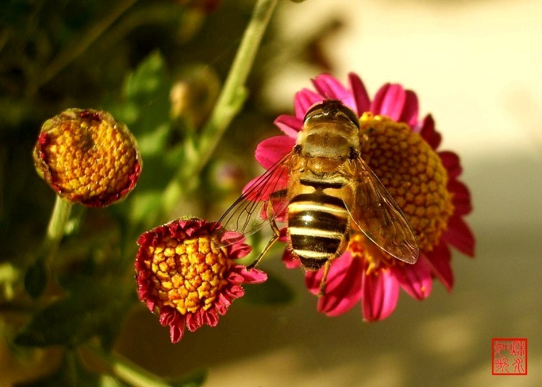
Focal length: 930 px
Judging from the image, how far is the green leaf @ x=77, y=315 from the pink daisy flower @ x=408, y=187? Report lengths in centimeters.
Around 3.0 cm
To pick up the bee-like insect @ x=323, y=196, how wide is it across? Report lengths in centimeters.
Around 1.5 cm
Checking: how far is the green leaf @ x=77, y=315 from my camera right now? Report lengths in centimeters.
Around 7.8 cm
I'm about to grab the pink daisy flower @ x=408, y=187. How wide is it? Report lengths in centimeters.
Around 2.0 cm
